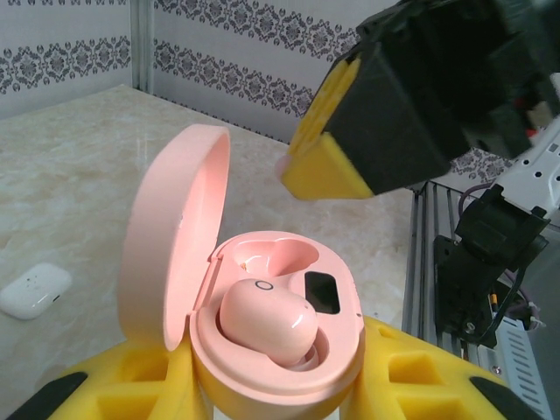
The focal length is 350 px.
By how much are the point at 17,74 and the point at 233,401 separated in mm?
741

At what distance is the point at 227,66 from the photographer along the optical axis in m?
0.783

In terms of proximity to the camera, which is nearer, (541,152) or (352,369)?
(352,369)

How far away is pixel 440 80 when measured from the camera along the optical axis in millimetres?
131

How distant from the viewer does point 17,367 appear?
28.4 centimetres

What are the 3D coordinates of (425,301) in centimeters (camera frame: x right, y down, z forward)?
(20.1, 11.7, 45.4)

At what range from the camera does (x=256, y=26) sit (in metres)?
0.718

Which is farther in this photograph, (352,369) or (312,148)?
(312,148)

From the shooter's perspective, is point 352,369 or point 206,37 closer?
point 352,369

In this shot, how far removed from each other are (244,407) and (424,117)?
0.122 metres

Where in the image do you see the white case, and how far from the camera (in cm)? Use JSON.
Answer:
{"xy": [33, 290], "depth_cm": 32.0}

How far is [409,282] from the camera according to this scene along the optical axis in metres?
0.478

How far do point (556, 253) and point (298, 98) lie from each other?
0.580 m

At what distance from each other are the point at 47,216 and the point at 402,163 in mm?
443

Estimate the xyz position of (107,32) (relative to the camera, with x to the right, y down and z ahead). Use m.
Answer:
(-0.360, -0.388, 0.733)

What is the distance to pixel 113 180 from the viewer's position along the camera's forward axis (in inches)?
20.22

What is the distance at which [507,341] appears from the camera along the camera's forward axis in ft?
1.380

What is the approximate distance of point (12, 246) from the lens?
380mm
